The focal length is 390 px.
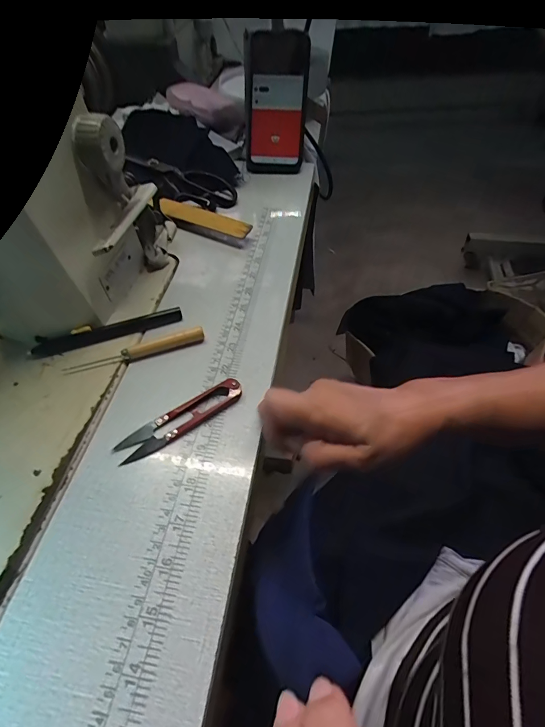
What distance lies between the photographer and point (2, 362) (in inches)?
13.27

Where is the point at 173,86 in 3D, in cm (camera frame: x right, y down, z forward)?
(-17.7, -49.5, 68.7)

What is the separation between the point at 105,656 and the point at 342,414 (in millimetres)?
187

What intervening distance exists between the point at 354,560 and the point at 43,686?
0.377m

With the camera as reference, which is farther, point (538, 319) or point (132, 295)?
point (538, 319)

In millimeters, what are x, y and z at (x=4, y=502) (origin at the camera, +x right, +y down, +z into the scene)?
(-180, 93, 259)

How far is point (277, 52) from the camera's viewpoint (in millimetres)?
479

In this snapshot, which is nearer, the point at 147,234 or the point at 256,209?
the point at 147,234

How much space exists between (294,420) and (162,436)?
105 mm

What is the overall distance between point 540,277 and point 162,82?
128.6 cm

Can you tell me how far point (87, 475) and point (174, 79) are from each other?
2.416 feet

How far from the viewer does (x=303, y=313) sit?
131.5cm

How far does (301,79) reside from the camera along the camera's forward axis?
0.492 m

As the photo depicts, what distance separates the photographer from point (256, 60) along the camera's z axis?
0.492 m

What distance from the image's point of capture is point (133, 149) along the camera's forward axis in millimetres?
510

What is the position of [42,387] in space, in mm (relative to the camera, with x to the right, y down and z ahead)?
(-189, 19, 316)

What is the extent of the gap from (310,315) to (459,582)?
103.6 centimetres

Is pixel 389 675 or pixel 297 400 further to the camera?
pixel 389 675

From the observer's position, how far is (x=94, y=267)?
1.108ft

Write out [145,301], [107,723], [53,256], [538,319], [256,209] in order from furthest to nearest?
[538,319] > [256,209] > [145,301] > [53,256] > [107,723]

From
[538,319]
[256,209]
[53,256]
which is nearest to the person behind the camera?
[53,256]

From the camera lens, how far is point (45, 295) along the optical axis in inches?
12.39

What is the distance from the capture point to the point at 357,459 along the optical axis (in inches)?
9.80
